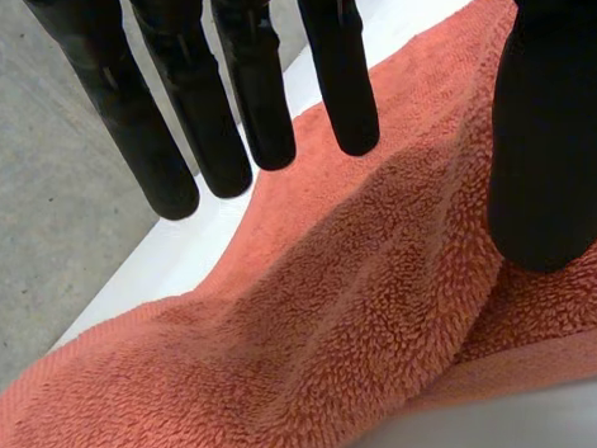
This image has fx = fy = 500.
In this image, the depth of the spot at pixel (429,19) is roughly 35 cm.
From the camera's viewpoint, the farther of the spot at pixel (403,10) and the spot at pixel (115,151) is the spot at pixel (115,151).
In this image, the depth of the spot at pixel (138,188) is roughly 52 cm.
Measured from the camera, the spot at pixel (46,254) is 47 cm away.
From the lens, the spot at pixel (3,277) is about 44 cm away.
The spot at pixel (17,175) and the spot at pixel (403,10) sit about 37 cm from each other.
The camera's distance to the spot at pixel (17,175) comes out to 46 cm.
